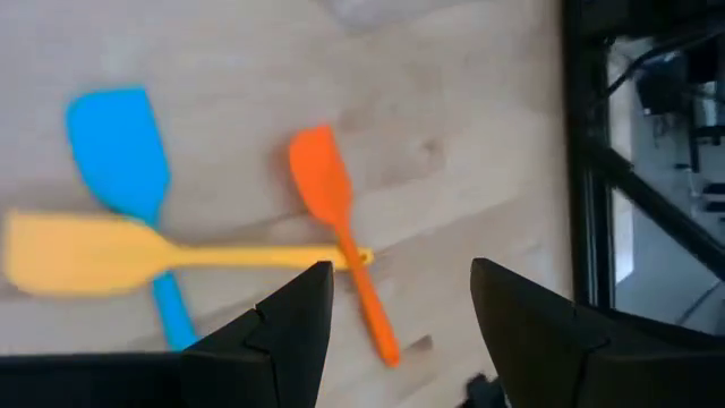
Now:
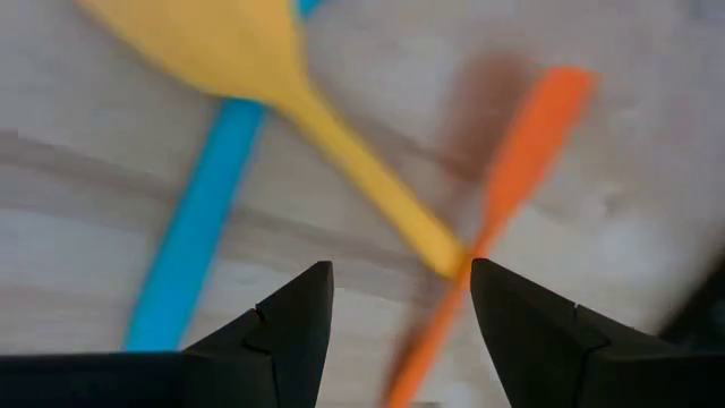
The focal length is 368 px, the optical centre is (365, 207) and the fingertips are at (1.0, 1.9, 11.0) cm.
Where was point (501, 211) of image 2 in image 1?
[336, 216]
